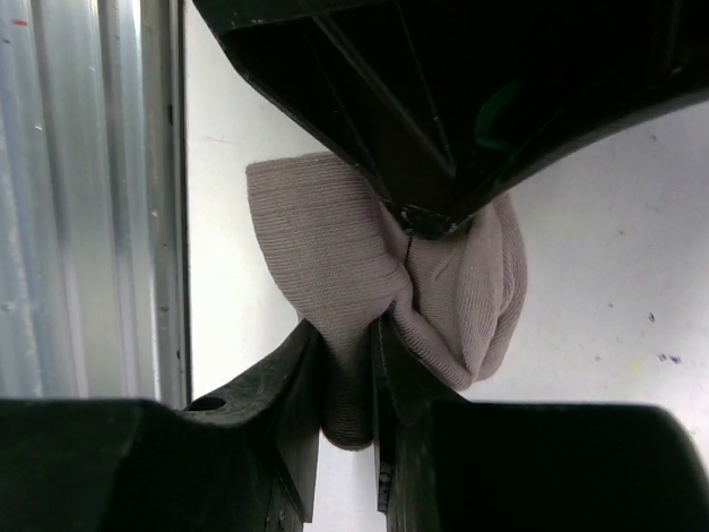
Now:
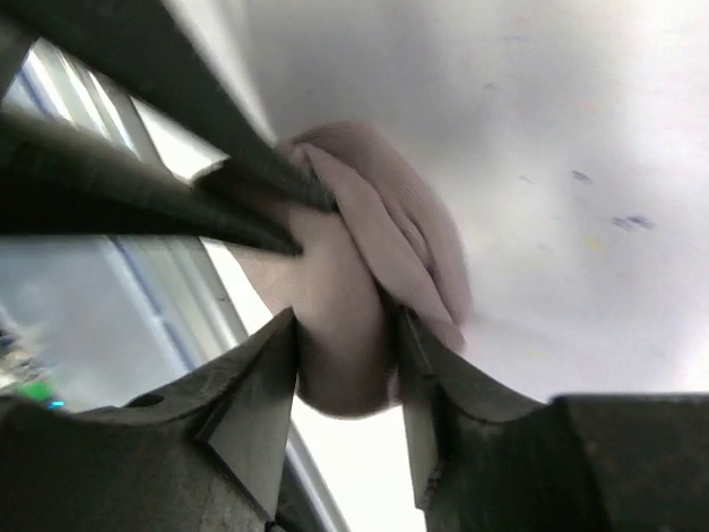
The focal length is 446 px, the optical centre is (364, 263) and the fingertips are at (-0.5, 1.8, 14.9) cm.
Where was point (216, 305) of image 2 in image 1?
[154, 309]
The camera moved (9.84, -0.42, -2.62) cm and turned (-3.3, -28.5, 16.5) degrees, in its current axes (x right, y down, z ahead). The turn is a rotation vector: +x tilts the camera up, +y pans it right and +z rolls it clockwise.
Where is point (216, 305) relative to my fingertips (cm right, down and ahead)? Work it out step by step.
In image 1: (154, 309)
Lens distortion: small
Corrected for the turn = (154, 309) rotated by (3.3, 28.5, -16.5) degrees = (403, 302)
Shift in x = 403 - 216 = 187 px
Pixels from centre = 403 - 364 = 39 px
Depth = (focal length * move right - pixels from centre * move ahead) / shift = (446 * 9.84 - 39 * (-2.62)) / 187 = (4388.64 - (-102.18)) / 187 = 4490.82 / 187 = 24.0 cm
Right of the camera = (x - centre x) * depth / focal length = (216 - 364) * 24.0 / 446 = -8.0 cm
Down from the camera = (y - centre y) * depth / focal length = (305 - 263) * 24.0 / 446 = 2.3 cm
Offset = (right, down, depth) - fingertips = (-8.0, 2.3, 24.0) - (-0.5, 1.8, 14.9) = (-7.5, 0.5, 9.1) cm
Would closing now pinch that exact spot? no
